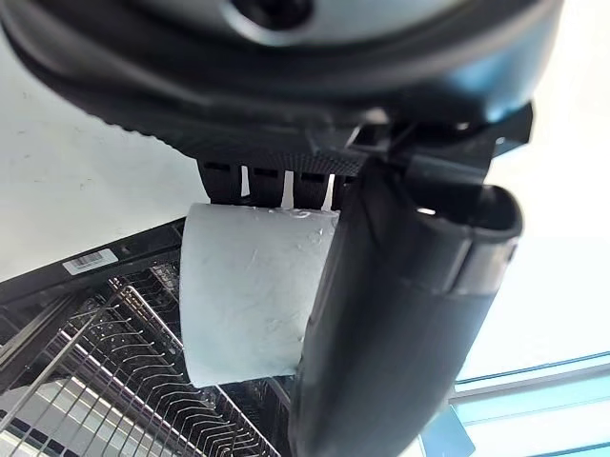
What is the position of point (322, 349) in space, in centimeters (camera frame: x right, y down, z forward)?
(0.1, 2.5, 6.5)

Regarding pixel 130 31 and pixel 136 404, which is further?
pixel 136 404

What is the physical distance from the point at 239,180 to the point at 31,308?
33.2cm

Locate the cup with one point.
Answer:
(248, 295)

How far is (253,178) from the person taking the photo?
0.364 feet

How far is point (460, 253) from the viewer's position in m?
0.046

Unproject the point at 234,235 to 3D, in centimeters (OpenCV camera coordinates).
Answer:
(-2.9, -0.1, 10.1)

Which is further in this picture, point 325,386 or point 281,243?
point 281,243

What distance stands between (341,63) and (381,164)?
1.9 cm

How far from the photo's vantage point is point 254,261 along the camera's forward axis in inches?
3.90

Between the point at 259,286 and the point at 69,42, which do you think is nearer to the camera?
the point at 69,42

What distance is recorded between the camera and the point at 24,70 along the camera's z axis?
0.161 m

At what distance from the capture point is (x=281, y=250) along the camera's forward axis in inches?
3.97

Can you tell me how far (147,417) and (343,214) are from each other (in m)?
0.523

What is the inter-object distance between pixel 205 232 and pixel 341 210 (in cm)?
5.6

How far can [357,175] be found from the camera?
6.1cm

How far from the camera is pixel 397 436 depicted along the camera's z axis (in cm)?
6.6

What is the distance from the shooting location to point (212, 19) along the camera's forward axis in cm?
3.9
